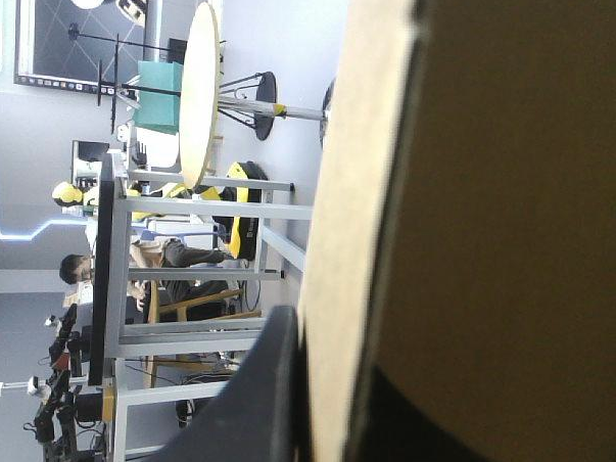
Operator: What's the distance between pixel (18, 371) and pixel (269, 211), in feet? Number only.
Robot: 11.0
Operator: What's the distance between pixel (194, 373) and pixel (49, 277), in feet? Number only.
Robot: 7.6
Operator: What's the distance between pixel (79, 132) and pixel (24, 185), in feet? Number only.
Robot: 2.6
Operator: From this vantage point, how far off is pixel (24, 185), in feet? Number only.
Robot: 17.6
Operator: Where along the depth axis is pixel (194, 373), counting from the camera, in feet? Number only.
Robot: 14.4
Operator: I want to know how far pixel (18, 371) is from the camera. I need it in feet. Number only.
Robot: 14.4
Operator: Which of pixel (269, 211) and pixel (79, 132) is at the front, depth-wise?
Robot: pixel (269, 211)
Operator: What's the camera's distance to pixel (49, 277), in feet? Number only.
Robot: 18.2
